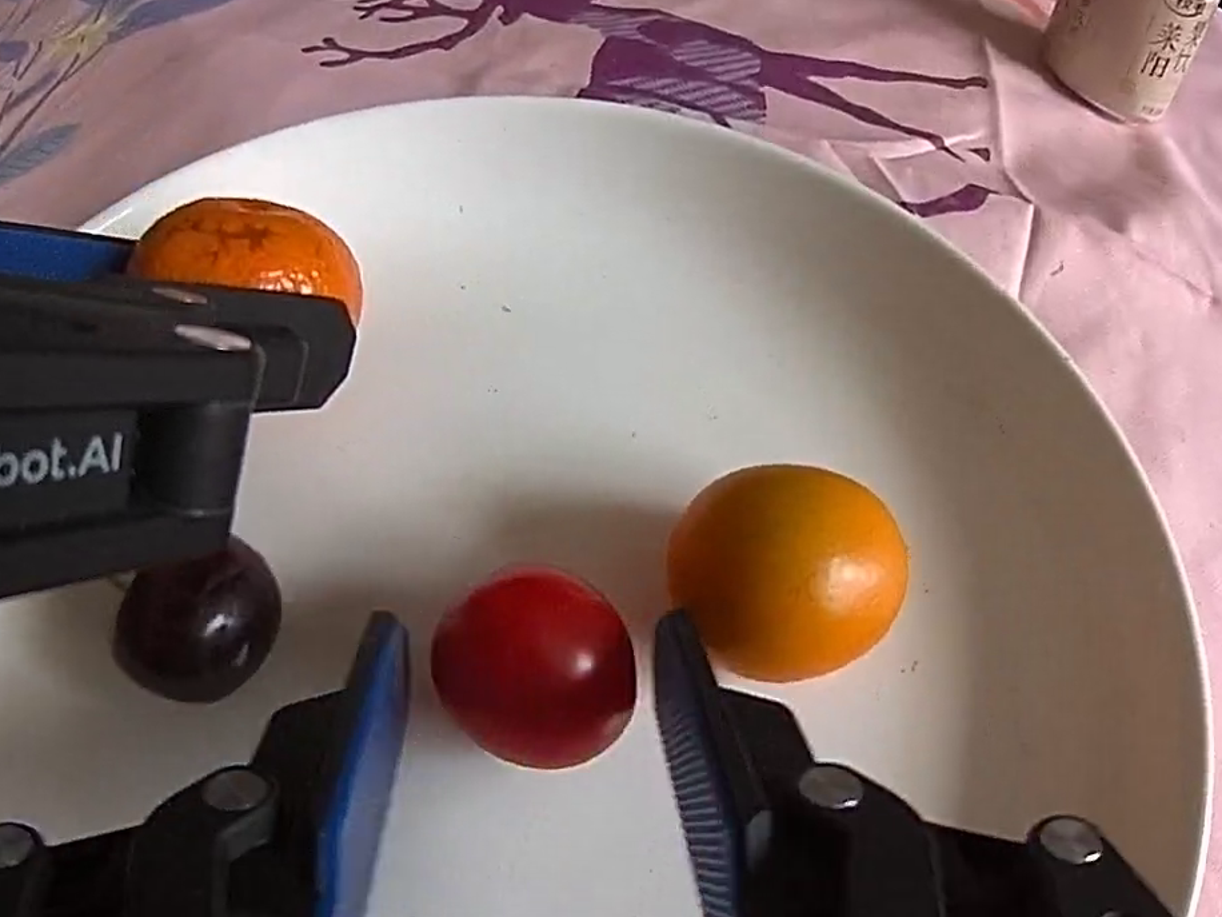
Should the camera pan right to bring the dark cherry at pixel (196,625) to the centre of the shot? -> no
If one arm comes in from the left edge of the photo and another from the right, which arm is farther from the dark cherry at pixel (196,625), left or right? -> right
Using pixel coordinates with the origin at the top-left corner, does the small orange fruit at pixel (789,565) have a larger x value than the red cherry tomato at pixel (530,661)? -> yes
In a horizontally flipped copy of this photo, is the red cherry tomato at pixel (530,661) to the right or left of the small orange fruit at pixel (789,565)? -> right
